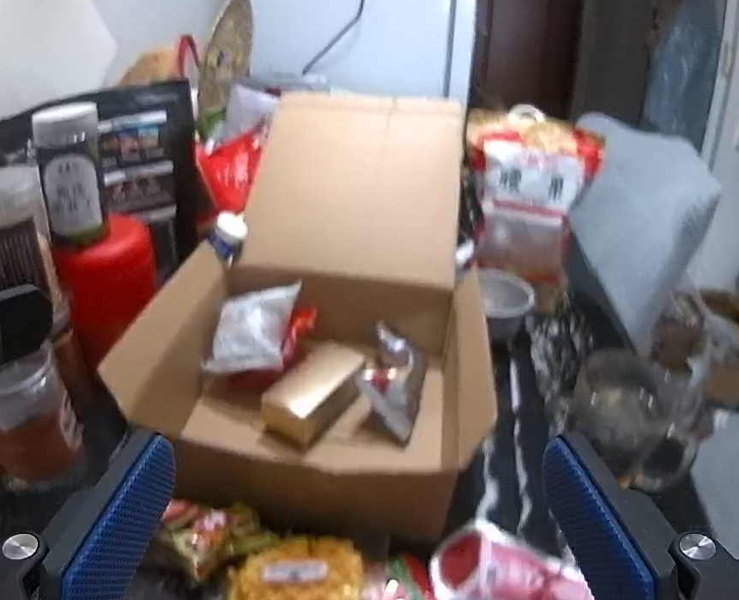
Of the surface at (511,462) and the surface at (727,180), which has the smaller depth?
Answer:
the surface at (511,462)
Of the surface at (611,102) and the surface at (63,462), which has the smaller depth?
Answer:
the surface at (63,462)
Of the surface at (696,139) and the surface at (417,148), which has the smaller depth?
Answer:
the surface at (417,148)
How far apart, point to point, are the surface at (27,486) and the surface at (727,180)?
Answer:
2296 millimetres
